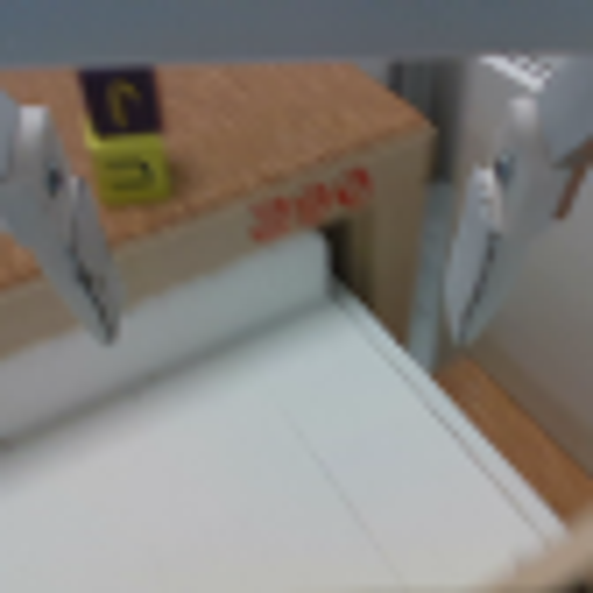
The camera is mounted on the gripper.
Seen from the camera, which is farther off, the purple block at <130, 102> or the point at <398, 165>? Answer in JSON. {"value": "point at <398, 165>"}
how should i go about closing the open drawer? push gently and evenly on its front, keeping the fingers clear of the gap as it slides in.
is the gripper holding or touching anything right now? no, its fingers are open and there's nothing between them.
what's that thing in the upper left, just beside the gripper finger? it looks like a small cube with a dark purple face and a yellow-green face, each with a marking on it.
